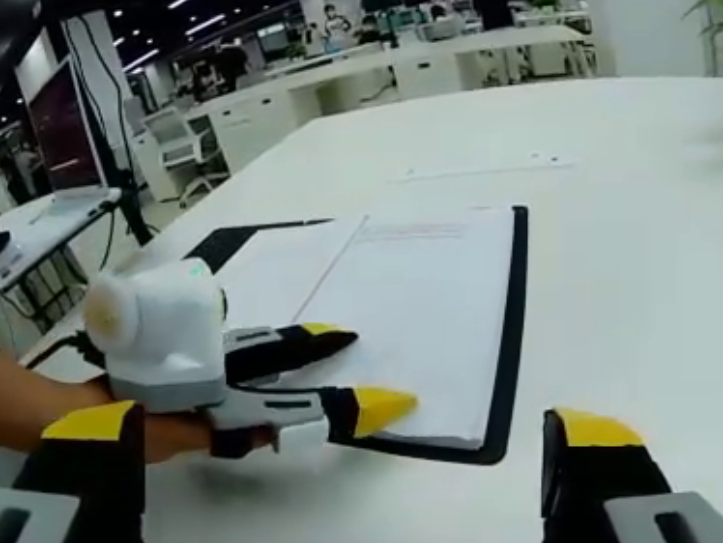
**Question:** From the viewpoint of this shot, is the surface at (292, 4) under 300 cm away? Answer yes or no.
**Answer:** No.

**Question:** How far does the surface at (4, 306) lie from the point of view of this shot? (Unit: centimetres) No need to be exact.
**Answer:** Roughly 128 cm.

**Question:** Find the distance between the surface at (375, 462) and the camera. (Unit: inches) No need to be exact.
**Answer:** Roughly 10 in.

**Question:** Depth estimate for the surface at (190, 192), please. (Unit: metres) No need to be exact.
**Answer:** Roughly 3.31 m.

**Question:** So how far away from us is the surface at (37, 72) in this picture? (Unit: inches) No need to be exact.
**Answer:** Roughly 122 in.

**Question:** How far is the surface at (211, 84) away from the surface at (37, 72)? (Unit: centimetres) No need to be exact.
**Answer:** Roughly 228 cm.

